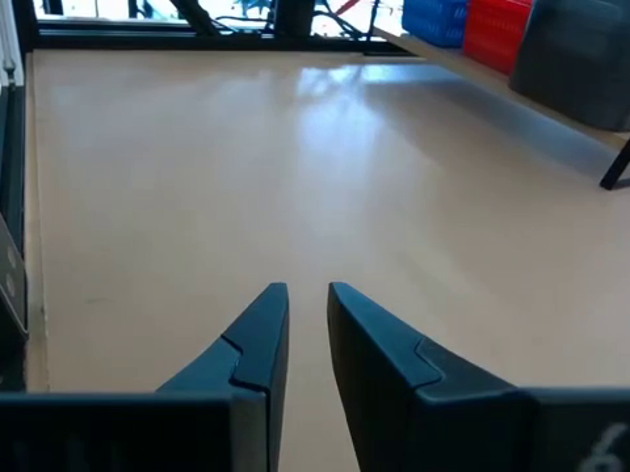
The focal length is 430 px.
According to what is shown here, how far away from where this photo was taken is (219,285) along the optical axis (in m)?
0.227

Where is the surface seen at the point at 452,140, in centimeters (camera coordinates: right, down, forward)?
(13.6, -9.5, 44.3)

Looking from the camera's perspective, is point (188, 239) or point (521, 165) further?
point (521, 165)

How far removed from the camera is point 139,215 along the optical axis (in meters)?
0.263

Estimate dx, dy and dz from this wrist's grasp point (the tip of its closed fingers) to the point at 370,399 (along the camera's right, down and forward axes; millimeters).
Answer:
(8, 10, -31)

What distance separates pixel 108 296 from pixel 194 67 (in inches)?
14.80

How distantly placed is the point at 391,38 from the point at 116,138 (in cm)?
42.8

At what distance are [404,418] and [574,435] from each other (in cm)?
3.0

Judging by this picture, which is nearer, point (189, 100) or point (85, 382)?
point (85, 382)

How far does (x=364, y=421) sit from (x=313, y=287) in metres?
0.157

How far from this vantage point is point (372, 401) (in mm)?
77

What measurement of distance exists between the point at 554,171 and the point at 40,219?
0.433 meters

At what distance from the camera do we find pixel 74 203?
0.262 meters

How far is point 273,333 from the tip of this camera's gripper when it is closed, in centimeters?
3.4

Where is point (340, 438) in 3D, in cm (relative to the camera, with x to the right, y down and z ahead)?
(1.0, 8.0, 17.1)

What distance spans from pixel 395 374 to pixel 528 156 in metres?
0.435

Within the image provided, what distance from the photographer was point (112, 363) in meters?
0.178

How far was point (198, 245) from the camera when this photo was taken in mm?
250

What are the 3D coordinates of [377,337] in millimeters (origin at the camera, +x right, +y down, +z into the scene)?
(11, 18, 78)

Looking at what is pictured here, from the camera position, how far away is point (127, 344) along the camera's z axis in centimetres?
18.7

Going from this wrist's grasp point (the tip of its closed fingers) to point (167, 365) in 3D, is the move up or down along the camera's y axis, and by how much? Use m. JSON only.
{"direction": "down", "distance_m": 0.037}

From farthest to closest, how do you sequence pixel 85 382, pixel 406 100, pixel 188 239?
1. pixel 406 100
2. pixel 188 239
3. pixel 85 382

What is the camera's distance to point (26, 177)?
10.88 inches

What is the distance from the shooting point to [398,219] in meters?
0.310

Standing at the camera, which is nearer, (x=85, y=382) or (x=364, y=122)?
(x=85, y=382)

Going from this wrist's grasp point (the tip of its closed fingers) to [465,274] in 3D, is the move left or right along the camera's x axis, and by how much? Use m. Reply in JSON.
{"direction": "right", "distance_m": 0.090}

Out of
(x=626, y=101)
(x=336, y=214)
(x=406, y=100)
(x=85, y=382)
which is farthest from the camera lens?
(x=406, y=100)
